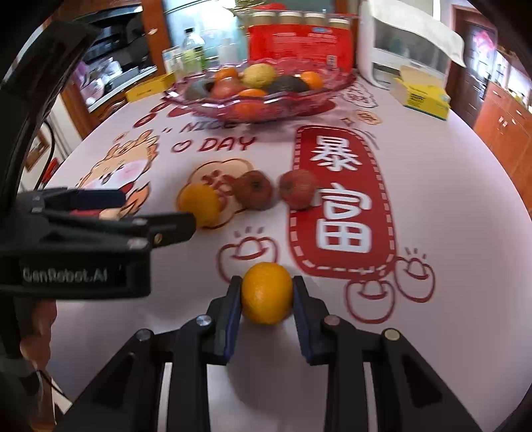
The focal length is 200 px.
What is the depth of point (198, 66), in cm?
43.5
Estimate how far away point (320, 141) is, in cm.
22.3
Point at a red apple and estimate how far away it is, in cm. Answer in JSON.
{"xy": [298, 185], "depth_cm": 14.6}
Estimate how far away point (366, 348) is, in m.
0.061
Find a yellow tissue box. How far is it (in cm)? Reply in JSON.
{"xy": [158, 84], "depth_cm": 46.2}
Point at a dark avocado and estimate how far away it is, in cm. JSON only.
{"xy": [287, 83], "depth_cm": 21.5}
